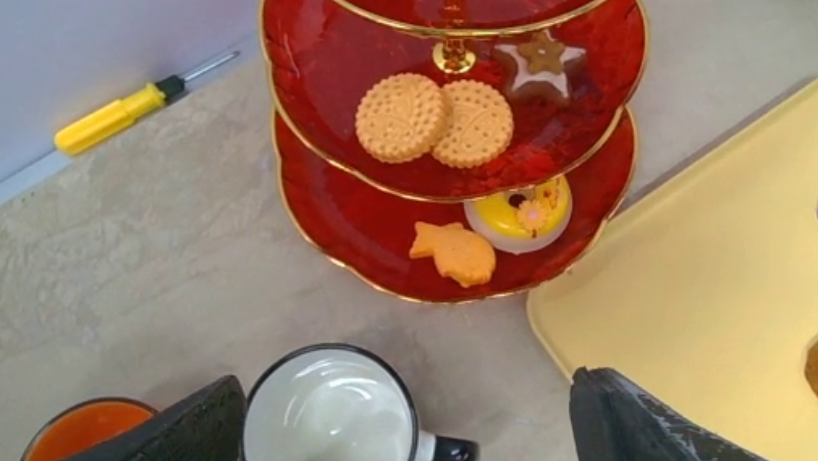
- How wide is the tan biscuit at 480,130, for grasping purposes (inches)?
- Roughly 1.3 in.
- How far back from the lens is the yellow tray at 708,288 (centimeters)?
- It's 45.5 cm away.
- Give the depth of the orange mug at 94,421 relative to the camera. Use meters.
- The orange mug at 94,421 sits about 0.361 m away.
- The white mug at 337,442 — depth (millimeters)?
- About 412 mm from the camera.
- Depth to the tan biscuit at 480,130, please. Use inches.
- Depth: 13.7 in.
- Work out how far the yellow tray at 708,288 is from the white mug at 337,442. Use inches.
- ~10.1 in
